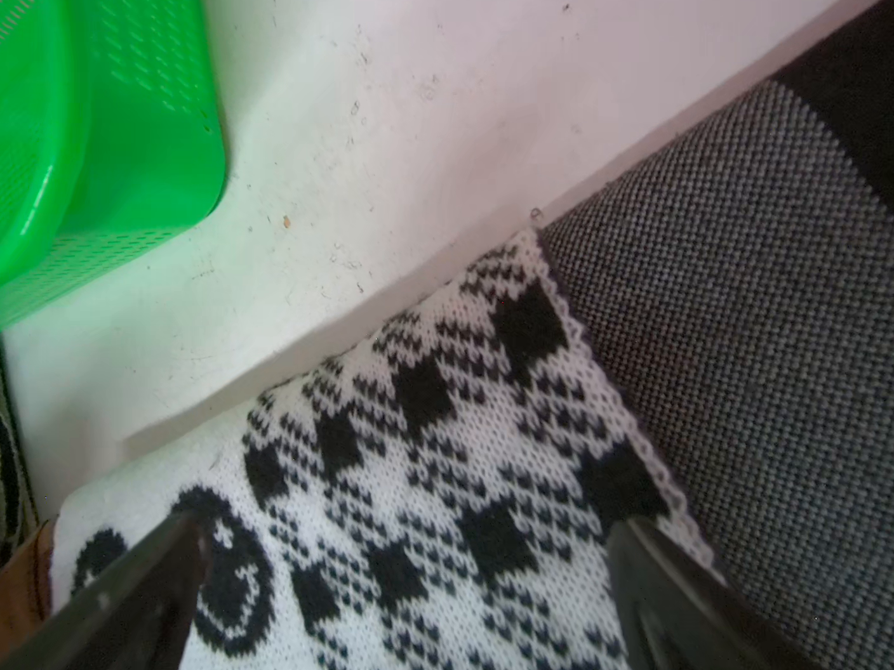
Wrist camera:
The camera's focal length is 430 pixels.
### Is the bright green basket at pixel <26, 146> positioned less than 200 mm from the arm's fingertips?
Nope

